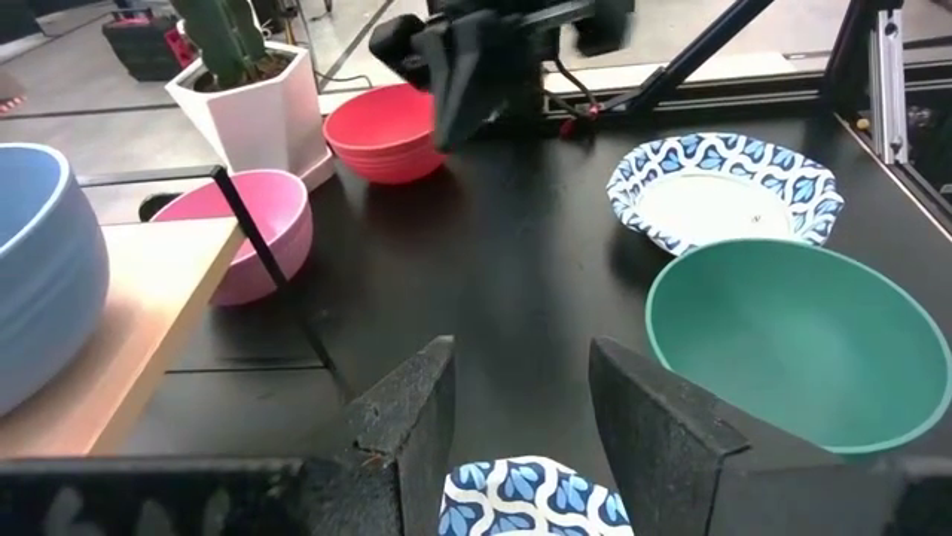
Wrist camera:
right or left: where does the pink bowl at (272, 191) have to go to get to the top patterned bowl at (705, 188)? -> Right.
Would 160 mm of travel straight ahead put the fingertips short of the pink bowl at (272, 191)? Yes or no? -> Yes.
